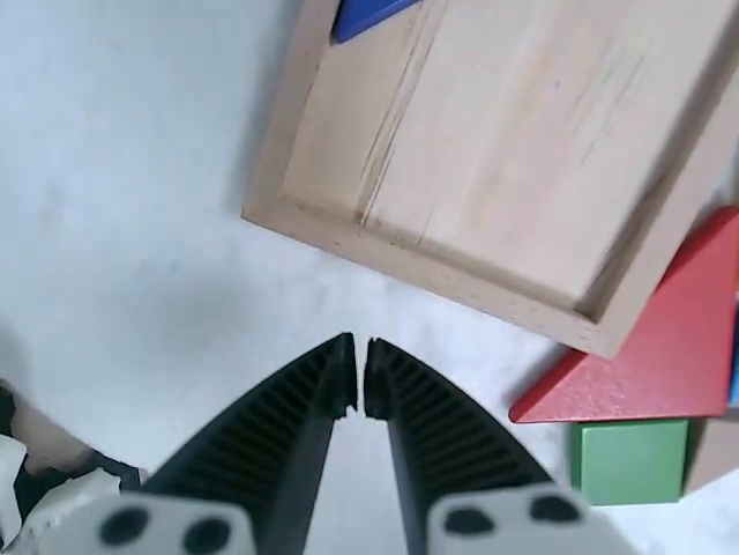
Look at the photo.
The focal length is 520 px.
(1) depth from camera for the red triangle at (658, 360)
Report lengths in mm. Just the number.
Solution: 168
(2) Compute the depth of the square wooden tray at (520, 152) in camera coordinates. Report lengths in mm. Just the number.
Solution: 156
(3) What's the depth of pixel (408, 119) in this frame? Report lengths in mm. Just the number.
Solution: 153
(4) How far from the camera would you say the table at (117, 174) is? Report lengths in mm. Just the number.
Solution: 163
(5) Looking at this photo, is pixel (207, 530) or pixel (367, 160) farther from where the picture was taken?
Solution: pixel (367, 160)
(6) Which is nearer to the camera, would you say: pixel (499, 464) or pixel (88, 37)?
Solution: pixel (499, 464)
